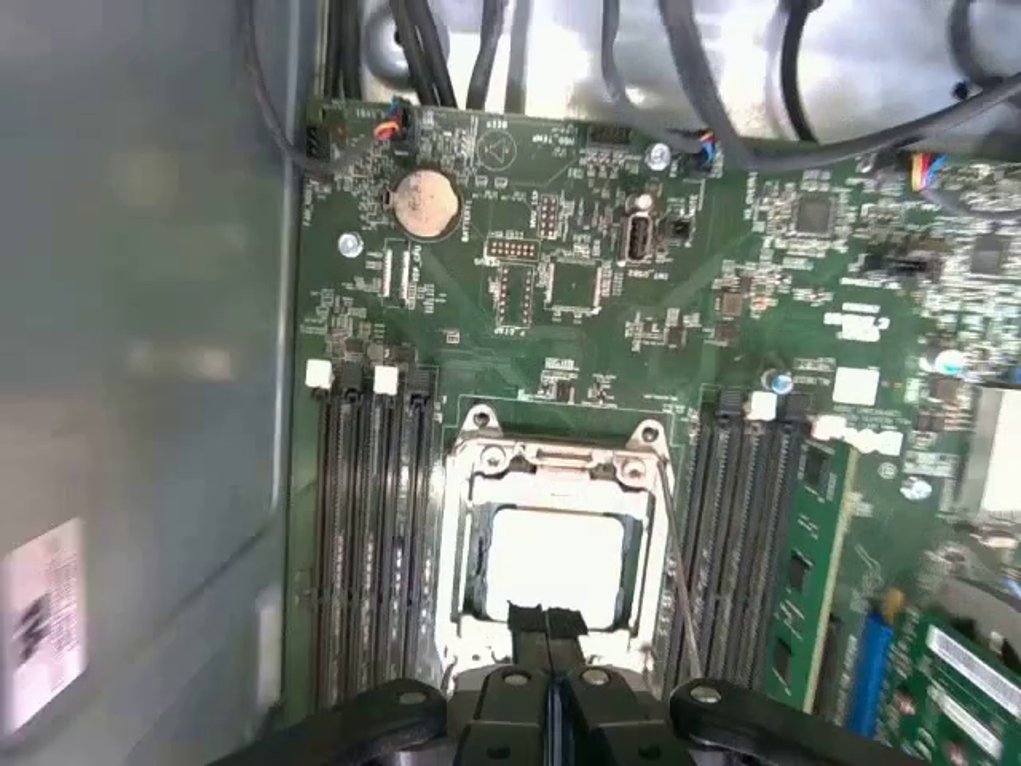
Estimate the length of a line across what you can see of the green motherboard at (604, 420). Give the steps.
Actual size ≈ 22.8 cm
Edges: (294, 410), (969, 433)
Apparent size = √((969 - 294)² + (433 - 410)²) = 675 px
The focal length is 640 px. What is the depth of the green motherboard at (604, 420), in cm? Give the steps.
Depth = focal length × actual size / apparent size = 640 × 22.8 / 675 = 21.6 cm
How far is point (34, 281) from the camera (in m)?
0.094
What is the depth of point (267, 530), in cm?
20.4
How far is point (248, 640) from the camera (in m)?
0.202
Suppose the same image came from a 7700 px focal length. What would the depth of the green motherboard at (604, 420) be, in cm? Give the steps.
Depth = focal length × actual size / apparent size = 7700 × 22.8 / 675 = 260.1 cm
